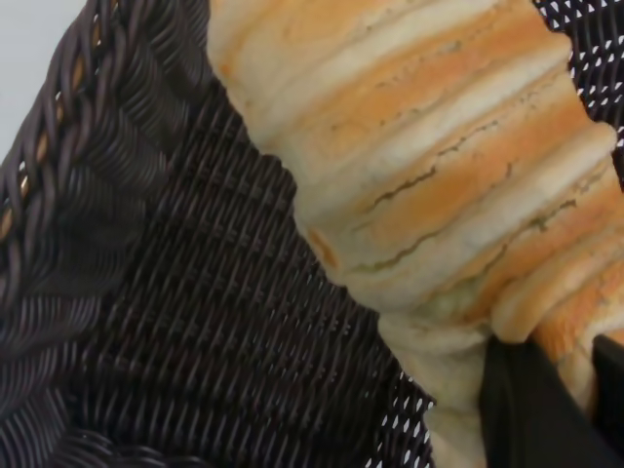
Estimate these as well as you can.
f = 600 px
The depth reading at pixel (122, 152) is 234 millimeters.
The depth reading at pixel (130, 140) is 237 millimeters.
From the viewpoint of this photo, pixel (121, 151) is 233 millimeters away.
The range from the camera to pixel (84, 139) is 217 millimeters.
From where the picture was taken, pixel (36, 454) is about 247 millimeters away.
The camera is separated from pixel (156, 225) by 264 millimeters.
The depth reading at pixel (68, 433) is 254 millimeters.
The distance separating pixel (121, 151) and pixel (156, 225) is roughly 42 millimeters.
